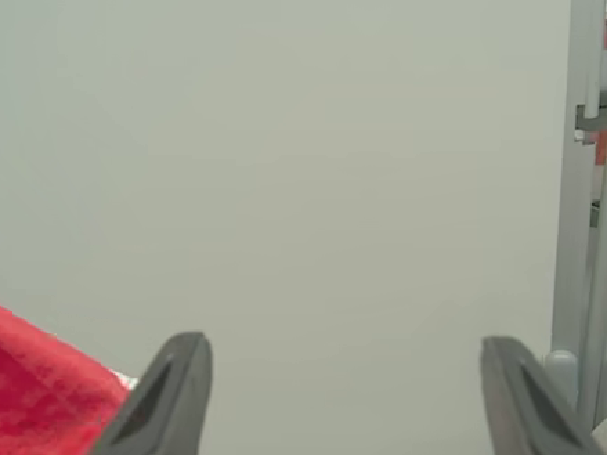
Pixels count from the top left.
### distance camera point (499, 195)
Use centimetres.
Looks like 66.5 centimetres.

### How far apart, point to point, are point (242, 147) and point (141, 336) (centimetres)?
Roughly 24.3 centimetres.

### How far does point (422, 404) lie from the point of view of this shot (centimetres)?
Maybe 74.0 centimetres.

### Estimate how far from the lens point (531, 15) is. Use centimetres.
The depth is 61.8 centimetres.

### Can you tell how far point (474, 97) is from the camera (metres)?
0.643 metres or so.

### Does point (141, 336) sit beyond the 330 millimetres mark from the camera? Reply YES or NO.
YES

